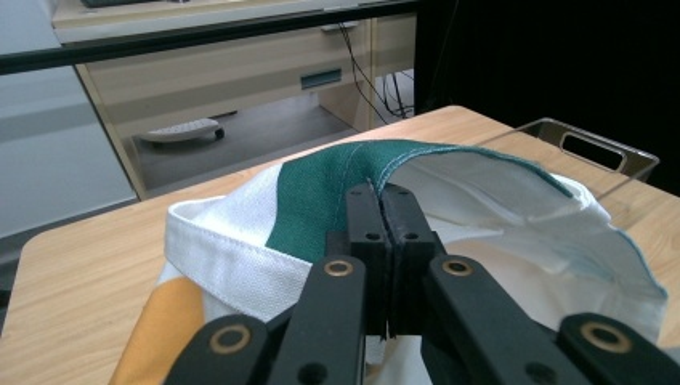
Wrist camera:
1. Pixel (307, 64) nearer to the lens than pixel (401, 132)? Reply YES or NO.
NO.
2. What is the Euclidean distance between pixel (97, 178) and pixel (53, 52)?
I get 23.7 inches.
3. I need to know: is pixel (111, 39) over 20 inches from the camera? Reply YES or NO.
YES.
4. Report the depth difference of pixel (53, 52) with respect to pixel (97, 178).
-18.6 inches, approximately.
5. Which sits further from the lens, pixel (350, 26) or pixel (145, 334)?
Farther: pixel (350, 26)
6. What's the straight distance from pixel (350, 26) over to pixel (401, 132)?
It comes to 44.0 inches.
